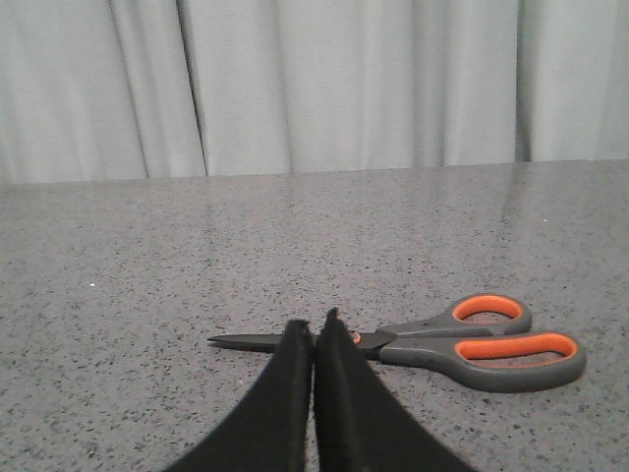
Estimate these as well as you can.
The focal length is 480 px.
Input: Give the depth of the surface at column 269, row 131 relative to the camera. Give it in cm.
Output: 58.7 centimeters
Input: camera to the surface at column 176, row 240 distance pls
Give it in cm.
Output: 42.2 centimeters
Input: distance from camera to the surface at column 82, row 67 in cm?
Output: 54.0 centimeters
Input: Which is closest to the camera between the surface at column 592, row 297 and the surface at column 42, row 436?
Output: The surface at column 42, row 436
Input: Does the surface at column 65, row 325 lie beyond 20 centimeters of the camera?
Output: Yes
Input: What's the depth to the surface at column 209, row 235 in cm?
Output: 42.9 centimeters
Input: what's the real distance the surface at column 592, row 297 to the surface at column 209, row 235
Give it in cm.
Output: 29.8 centimeters
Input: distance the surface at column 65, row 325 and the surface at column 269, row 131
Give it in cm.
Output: 34.7 centimeters
